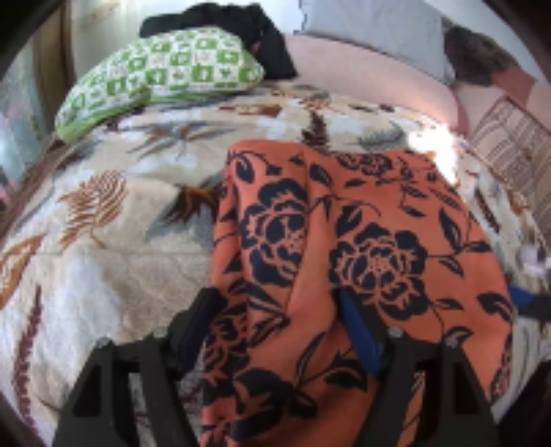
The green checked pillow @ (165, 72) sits 10.9 inches from the camera.
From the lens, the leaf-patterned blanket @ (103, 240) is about 5.6 inches away.
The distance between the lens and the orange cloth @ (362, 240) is 4.9 inches.
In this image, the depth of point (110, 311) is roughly 4.4 inches.
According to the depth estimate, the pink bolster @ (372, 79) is 16.7 inches from the camera.
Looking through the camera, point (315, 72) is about 16.5 inches away.
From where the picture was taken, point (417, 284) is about 4.2 inches away.
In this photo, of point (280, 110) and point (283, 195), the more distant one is point (280, 110).
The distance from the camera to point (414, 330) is 3.4 inches.
